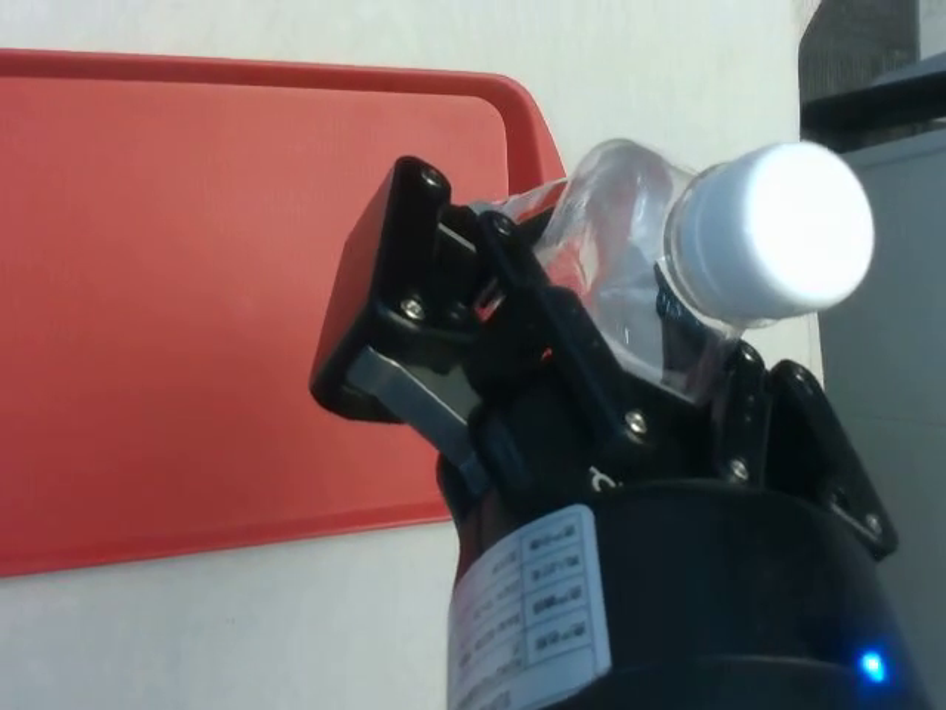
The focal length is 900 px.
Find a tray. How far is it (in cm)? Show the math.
Position in the image: (192, 281)
Edge pixels: (282, 64), (282, 540)
Size in the image = 540 − 64 = 476 px
Physical size ≈ 26.2 cm
Distance = focal length × physical size / size in the image = 900 × 26.2 / 476 = 49.5 cm
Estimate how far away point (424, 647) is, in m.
0.54
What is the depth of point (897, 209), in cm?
127.2
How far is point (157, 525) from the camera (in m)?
0.49
